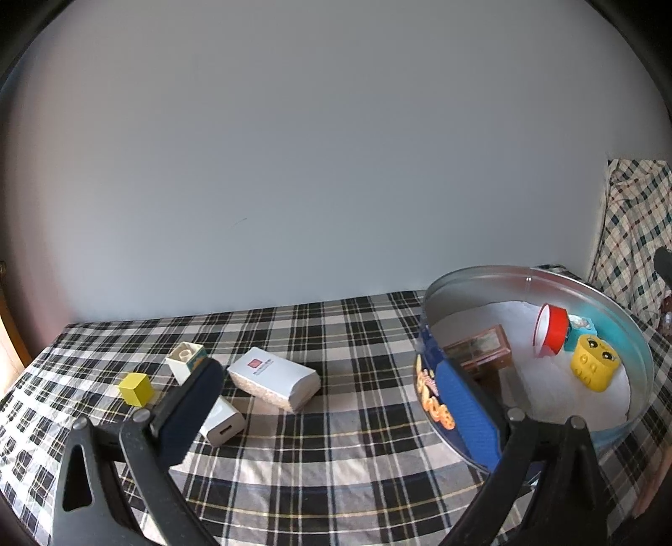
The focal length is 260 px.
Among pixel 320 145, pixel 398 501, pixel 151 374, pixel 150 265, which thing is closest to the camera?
pixel 398 501

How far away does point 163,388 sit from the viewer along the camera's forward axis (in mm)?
225

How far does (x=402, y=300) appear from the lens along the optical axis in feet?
1.207

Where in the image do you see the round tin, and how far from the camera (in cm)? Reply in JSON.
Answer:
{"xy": [545, 276], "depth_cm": 25.1}

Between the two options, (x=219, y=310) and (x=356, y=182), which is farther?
(x=219, y=310)

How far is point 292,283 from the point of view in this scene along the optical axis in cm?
37.5

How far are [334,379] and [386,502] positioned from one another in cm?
13.1

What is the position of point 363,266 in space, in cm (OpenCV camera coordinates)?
(5.1, -3.0, 37.2)

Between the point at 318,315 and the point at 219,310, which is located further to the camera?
the point at 219,310

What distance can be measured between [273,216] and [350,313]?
16.9 cm

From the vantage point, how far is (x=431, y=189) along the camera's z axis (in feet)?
1.093

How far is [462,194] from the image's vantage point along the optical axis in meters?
0.337

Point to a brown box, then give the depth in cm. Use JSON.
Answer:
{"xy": [483, 348], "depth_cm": 17.5}

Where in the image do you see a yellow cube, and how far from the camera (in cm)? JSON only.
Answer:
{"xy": [135, 388], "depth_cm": 18.9}

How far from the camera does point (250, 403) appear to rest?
8.32 inches

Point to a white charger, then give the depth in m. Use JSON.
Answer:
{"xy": [222, 424], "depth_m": 0.168}

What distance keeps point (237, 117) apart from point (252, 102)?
0.030 metres

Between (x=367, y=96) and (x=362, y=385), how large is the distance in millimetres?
353

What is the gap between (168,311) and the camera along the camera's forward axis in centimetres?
37.7

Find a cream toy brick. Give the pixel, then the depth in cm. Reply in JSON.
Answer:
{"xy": [185, 360], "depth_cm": 21.7}

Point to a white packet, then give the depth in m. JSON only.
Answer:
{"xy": [275, 377], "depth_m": 0.208}

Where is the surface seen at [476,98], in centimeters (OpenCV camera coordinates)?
(23.1, -29.6, 27.0)

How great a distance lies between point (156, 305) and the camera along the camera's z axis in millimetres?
373
